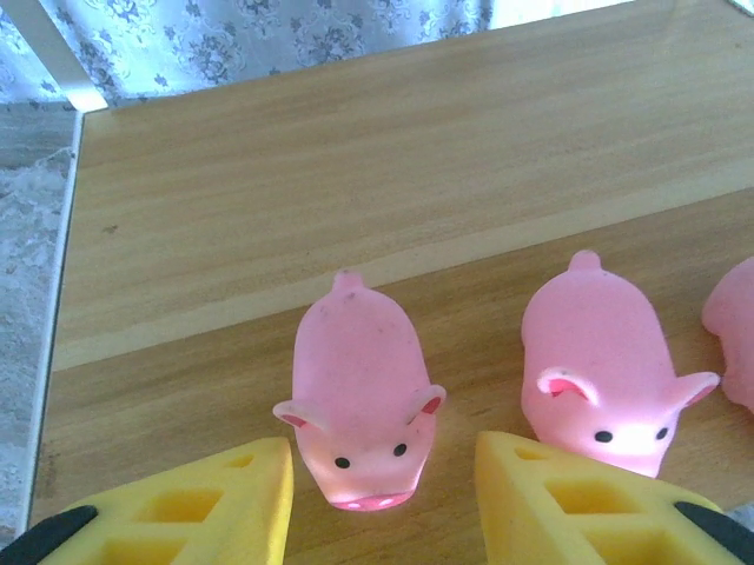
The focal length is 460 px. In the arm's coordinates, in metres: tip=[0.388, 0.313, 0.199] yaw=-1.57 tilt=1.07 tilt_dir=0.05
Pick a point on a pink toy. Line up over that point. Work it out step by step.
Pink toy: pixel (365, 403)
Spot straight below the gripper: (383, 457)
Gap right in the image ≈ -0.002 m
Gap up in the image ≈ 0.006 m
Image right, in the arm's axes = (cos(yaw), sin(yaw)) = (cos(-1.57), sin(-1.57)) = (0.001, -1.000)
Image up, in the arm's axes = (-sin(yaw), cos(yaw)) = (1.000, 0.001)
Move = gap right · image right + gap up · image up = -0.002 · (0.001, -1.000) + 0.006 · (1.000, 0.001) = (0.006, 0.002) m
Target = tip + move = (0.388, 0.313) + (0.006, 0.002) = (0.394, 0.315) m
Distance to move = √(0.006² + 0.002²) = 0.006 m
Already lined up (within 0.02 m)? 0.006 < 0.02, so yes
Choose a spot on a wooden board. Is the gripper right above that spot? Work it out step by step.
Wooden board: pixel (134, 414)
Spot straight below the gripper: (383, 457)
Gap right in the image ≈ -0.065 m
Gap up in the image ≈ 0.016 m
Image right, in the arm's axes = (cos(yaw), sin(yaw)) = (cos(-1.57), sin(-1.57)) = (0.001, -1.000)
Image up, in the arm's axes = (-sin(yaw), cos(yaw)) = (1.000, 0.001)
Move = gap right · image right + gap up · image up = -0.065 · (0.001, -1.000) + 0.016 · (1.000, 0.001) = (0.016, 0.065) m
Target = tip + move = (0.388, 0.313) + (0.016, 0.065) = (0.404, 0.378) m
Distance to move = √(0.016² + 0.065²) = 0.067 m
Lined up (within 0.02 m)? 0.067 ≥ 0.02, so no
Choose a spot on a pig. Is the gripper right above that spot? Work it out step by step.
Pig: pixel (728, 306)
Spot straight below the gripper: (383, 457)
Gap right in the image ≈ 0.083 m
Gap up in the image ≈ 0.033 m
Image right, in the arm's axes = (cos(yaw), sin(yaw)) = (cos(-1.57), sin(-1.57)) = (0.001, -1.000)
Image up, in the arm's axes = (-sin(yaw), cos(yaw)) = (1.000, 0.001)
Move = gap right · image right + gap up · image up = 0.083 · (0.001, -1.000) + 0.033 · (1.000, 0.001) = (0.033, -0.083) m
Target = tip + move = (0.388, 0.313) + (0.033, -0.083) = (0.421, 0.230) m
Distance to move = √(0.033² + (-0.083)²) = 0.089 m
Lined up (within 0.02 m)? 0.089 ≥ 0.02, so no
